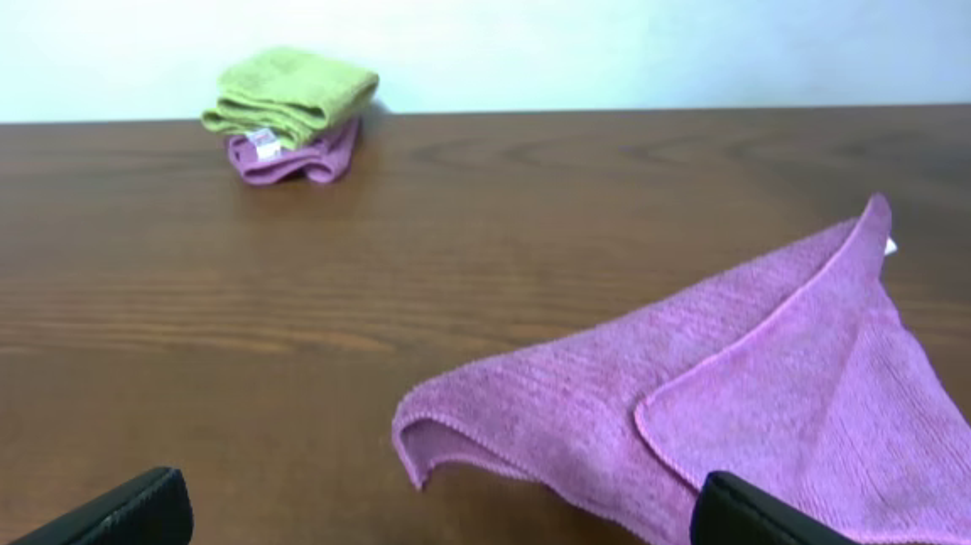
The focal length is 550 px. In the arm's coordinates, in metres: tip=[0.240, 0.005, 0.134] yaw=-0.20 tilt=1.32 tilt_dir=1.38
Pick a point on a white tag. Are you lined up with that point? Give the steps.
White tag: at (889, 248)
Spot straight below the gripper: below the image
Error right in the image ~ 0.314 m
Error up in the image ~ 0.267 m
Image right, in the arm's axes = (cos(yaw), sin(yaw)) = (cos(-0.20), sin(-0.20)) = (0.980, -0.199)
Image up, in the arm's axes = (-sin(yaw), cos(yaw)) = (0.199, 0.980)
Move = error right * image right + error up * image up = 0.314 * (0.980, -0.199) + 0.267 * (0.199, 0.980) = (0.361, 0.199) m
Target = tip + move = (0.240, 0.005) + (0.361, 0.199) = (0.601, 0.204) m
Distance to move = sqrt(0.361**2 + 0.199**2) = 0.412 m
Lined up (within 0.02 m)? 0.412 >= 0.02, so no
